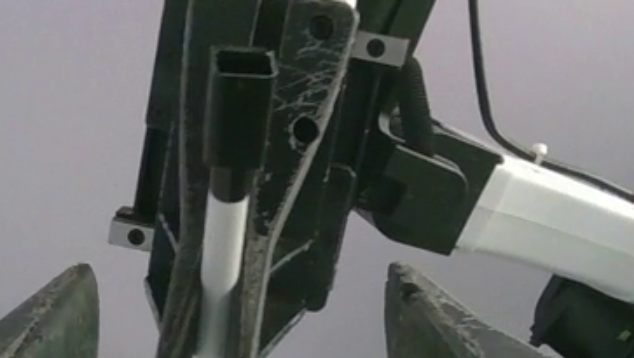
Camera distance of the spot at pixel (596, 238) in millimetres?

approximately 445 mm

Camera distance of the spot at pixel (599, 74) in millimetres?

approximately 777 mm

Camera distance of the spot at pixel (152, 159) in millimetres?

approximately 250 mm

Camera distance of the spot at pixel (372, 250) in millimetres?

approximately 812 mm

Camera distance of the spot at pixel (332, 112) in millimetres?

approximately 238 mm

